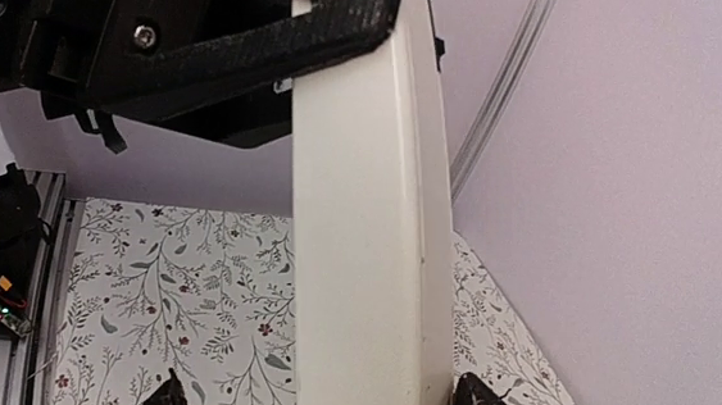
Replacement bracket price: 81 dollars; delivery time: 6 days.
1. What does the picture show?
A close-up of a long off-white object next to black gripper parts, with a floral-patterned surface and pale walls behind.
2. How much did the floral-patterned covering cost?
Can't tell from the photo.
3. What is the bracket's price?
81 dollars.
4. am I lined up on the spot near column 369, row 242 to within 20 mm
Yes or no?
No
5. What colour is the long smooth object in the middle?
It is off-white.
